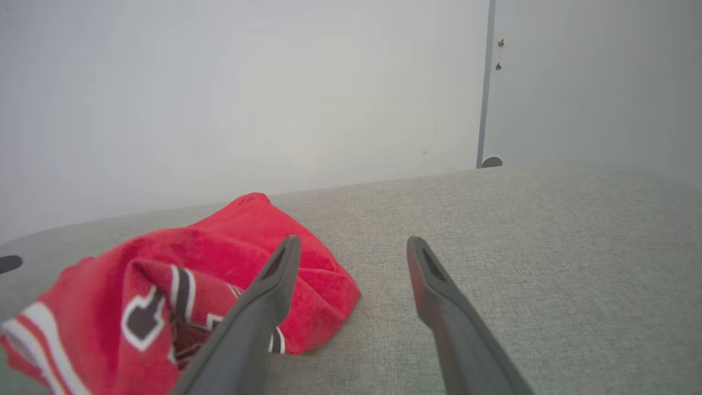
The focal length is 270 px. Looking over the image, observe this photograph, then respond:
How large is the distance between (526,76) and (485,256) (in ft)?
1.482

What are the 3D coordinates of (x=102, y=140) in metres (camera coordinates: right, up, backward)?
(-0.502, 0.157, -0.530)

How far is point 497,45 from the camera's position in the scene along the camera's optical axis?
45.8 cm

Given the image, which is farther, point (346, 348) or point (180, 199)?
point (180, 199)

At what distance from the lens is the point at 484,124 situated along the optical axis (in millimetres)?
526

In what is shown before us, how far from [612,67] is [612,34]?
57 millimetres

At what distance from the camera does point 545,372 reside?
13.8 centimetres

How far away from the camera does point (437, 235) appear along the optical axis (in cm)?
24.9

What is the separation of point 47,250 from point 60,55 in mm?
348

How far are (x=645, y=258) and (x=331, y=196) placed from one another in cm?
31.3

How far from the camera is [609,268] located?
184 millimetres

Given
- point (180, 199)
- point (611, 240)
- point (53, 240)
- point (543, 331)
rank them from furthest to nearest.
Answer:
point (180, 199)
point (53, 240)
point (611, 240)
point (543, 331)

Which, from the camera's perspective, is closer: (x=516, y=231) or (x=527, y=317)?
(x=527, y=317)

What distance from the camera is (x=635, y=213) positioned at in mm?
229

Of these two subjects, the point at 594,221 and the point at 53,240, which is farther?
the point at 53,240

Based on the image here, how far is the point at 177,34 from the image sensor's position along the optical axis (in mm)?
439

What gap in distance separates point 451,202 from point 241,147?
42.5cm

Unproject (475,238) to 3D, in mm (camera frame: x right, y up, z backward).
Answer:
(109, -18, -237)

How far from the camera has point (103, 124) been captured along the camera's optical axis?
0.514 m

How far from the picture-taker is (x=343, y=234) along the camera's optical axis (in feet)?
0.918

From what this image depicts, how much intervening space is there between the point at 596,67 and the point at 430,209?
48.6 centimetres

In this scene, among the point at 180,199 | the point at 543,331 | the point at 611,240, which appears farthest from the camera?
the point at 180,199

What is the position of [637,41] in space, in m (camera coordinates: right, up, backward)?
(0.514, 0.316, -0.450)
